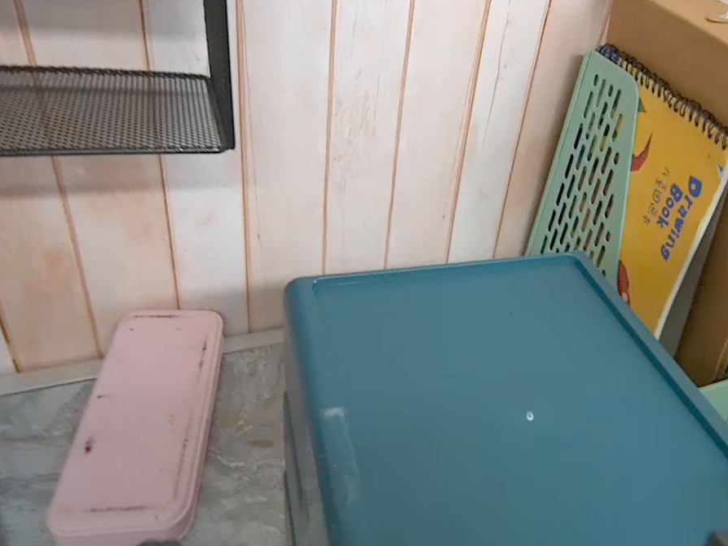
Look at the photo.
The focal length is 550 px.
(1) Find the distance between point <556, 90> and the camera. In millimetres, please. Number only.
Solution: 546
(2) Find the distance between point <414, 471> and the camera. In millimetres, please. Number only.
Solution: 211
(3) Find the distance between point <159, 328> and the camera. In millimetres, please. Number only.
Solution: 525
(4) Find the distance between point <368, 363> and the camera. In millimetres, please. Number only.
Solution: 250
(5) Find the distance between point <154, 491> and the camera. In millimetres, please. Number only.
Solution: 412
